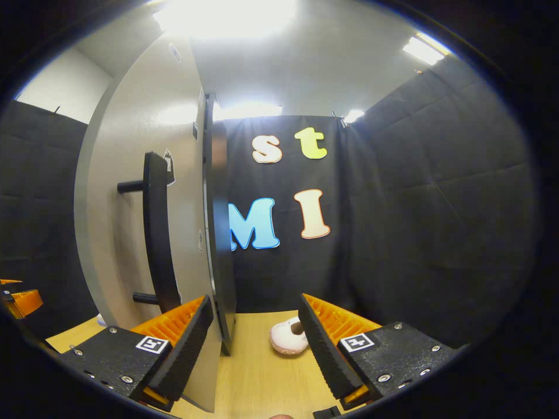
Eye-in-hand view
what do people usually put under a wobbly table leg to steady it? a bit of folded paper or cardboard
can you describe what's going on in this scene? a gripper with black and orange fingers is facing a pale door or panel with a long black handle. behind it, colourful cut-out letters hang on black curtains, and there's a round pinkish-white object on the light wood-coloured surface below. bright lights shine from the ceiling.
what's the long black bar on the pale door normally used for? it's a handle for pulling the door open or shut.
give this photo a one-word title letters
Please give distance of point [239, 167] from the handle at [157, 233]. 37 inches
